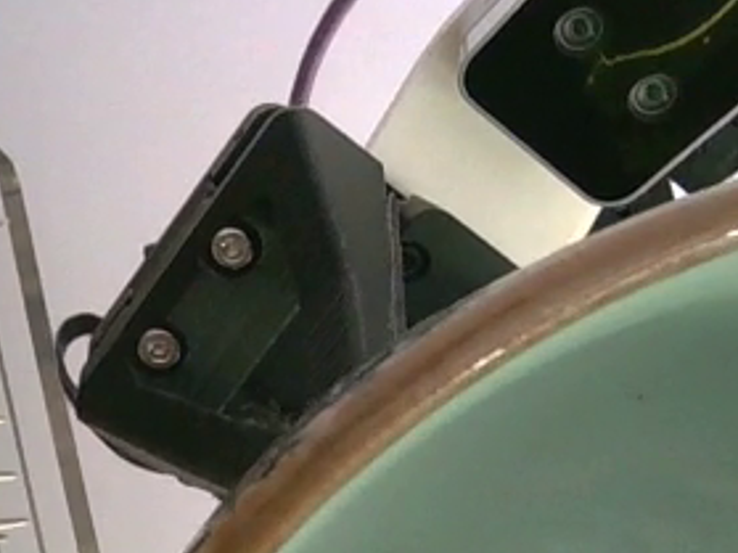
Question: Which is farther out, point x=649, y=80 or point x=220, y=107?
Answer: point x=220, y=107

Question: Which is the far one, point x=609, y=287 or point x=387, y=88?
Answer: point x=387, y=88

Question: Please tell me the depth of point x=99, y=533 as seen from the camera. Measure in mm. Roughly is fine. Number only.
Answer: 775

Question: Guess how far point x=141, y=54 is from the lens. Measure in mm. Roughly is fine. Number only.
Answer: 777

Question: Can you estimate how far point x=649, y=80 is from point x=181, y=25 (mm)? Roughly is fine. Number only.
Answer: 635

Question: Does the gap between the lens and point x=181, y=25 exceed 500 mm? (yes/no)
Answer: yes

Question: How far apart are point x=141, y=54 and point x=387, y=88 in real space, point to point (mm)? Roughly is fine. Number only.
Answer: 186

